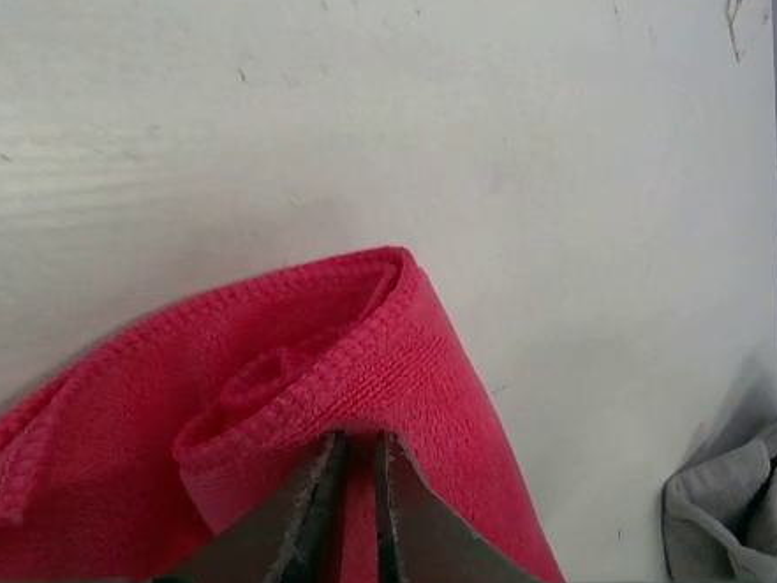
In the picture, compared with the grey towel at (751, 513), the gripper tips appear higher.
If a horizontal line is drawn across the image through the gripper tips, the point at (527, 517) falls below it.
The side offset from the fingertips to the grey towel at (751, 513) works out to 22.6 cm to the right.
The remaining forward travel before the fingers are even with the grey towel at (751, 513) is 11.2 cm.
